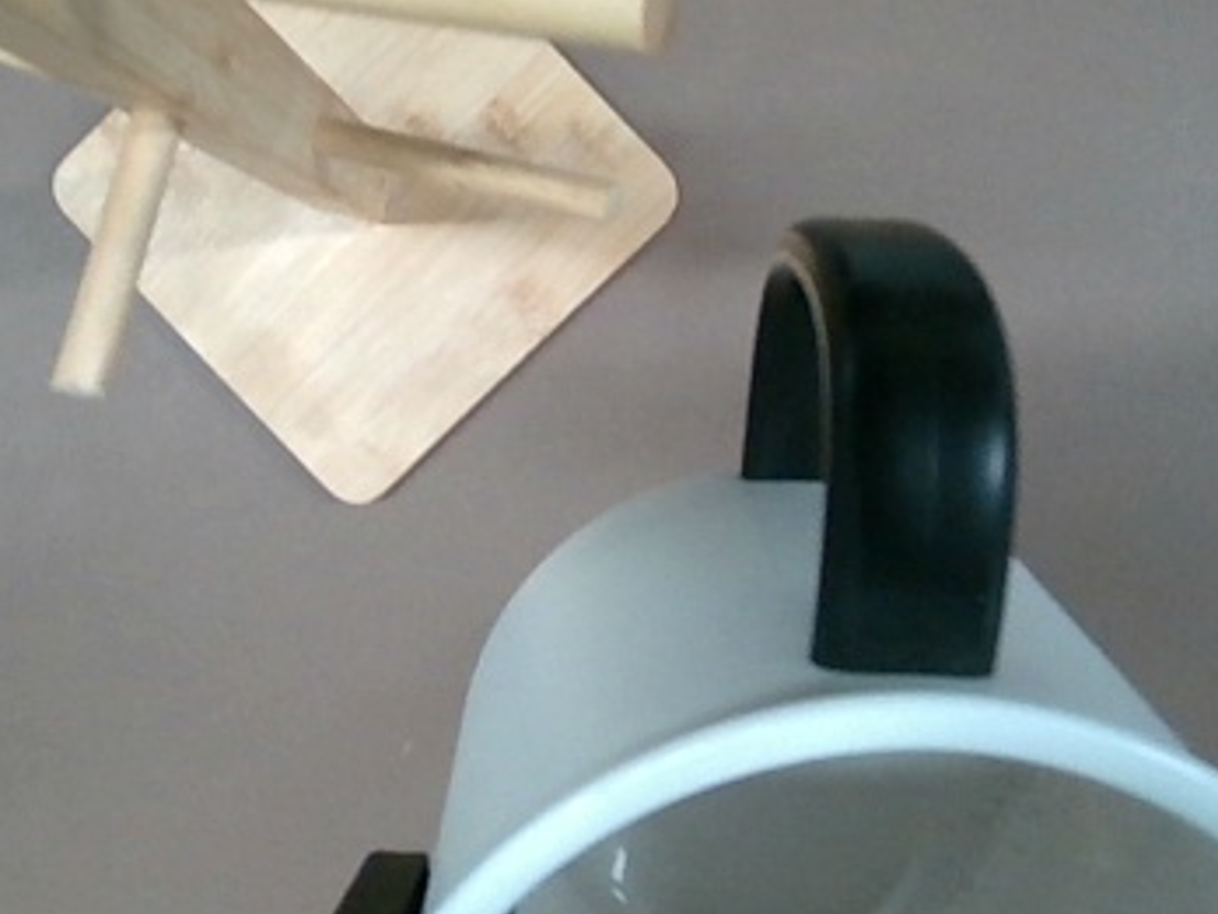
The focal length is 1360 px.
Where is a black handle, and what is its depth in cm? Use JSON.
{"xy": [883, 358], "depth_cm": 11.2}
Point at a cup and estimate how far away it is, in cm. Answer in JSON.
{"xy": [687, 842], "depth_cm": 19.8}
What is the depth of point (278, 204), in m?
0.469
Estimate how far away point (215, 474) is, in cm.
48.8
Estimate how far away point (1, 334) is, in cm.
48.9
